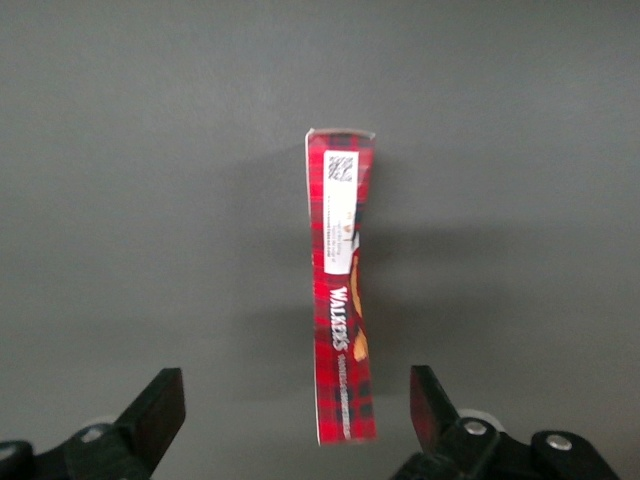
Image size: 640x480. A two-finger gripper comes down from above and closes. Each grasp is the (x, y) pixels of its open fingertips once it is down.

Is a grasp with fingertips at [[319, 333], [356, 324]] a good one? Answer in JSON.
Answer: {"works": false, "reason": "too_narrow"}

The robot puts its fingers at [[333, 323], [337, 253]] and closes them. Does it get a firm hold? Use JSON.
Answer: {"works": false, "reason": "too_narrow"}

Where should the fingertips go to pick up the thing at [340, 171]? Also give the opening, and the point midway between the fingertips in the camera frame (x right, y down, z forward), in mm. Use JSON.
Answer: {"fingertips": [[298, 290], [372, 288]], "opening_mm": 53, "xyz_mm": [9, 32, 281]}

